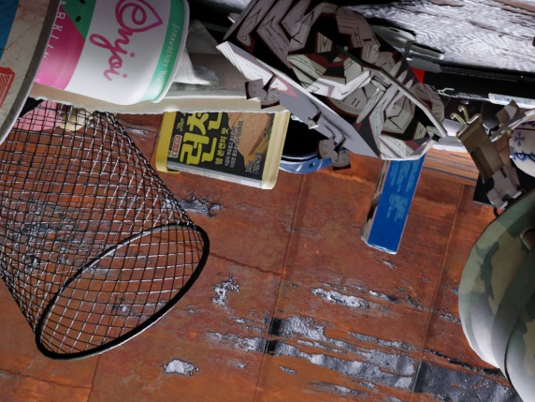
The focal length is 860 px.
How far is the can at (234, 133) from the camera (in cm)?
77.7
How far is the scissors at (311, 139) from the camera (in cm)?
66.3
